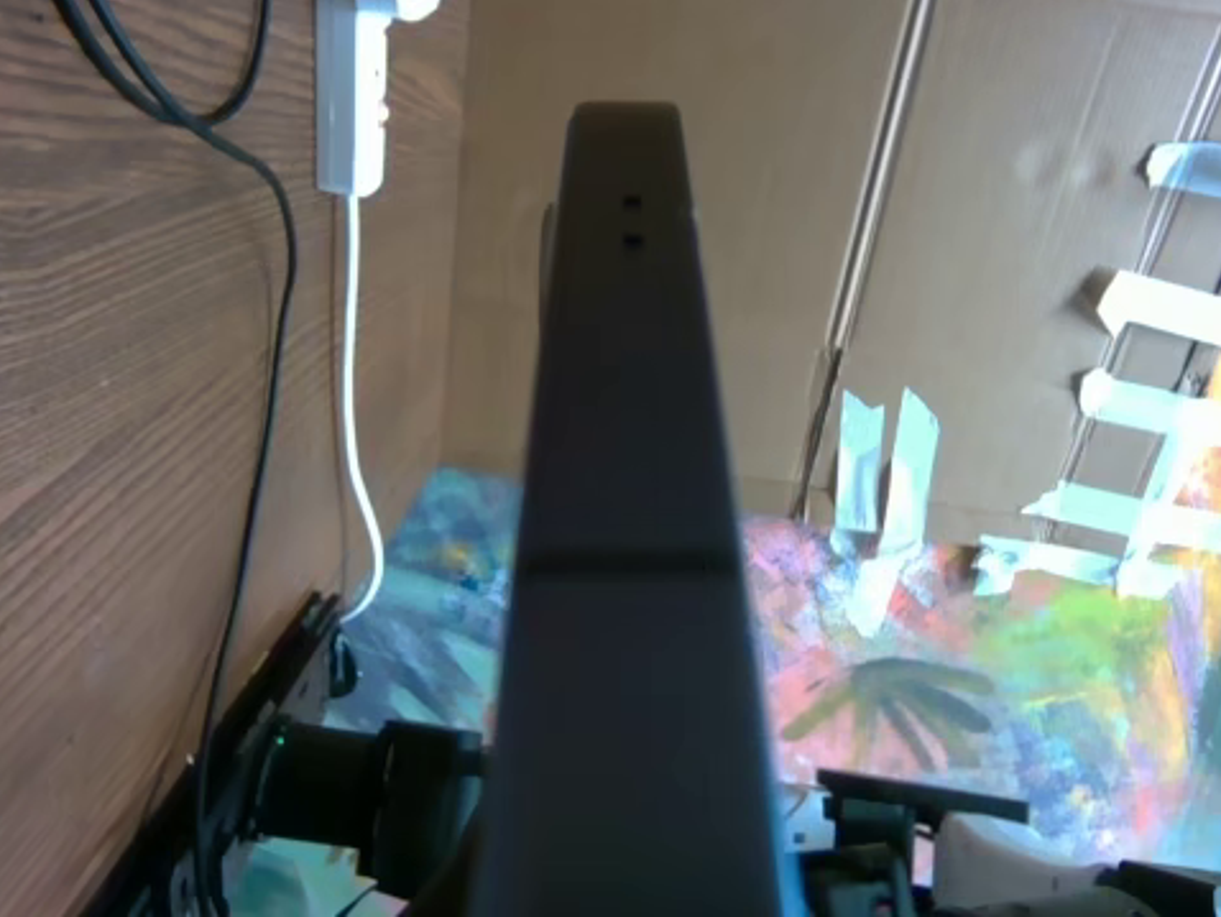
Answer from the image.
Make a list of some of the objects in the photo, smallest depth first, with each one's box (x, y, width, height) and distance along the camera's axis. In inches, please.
1. light blue tape strip: [835, 391, 49, 140]; 37.6 in
2. light blue tape strip: [879, 388, 61, 166]; 37.6 in
3. light blue tape strip: [1116, 434, 82, 164]; 38.2 in
4. light blue tape strip: [976, 536, 202, 62]; 39.9 in

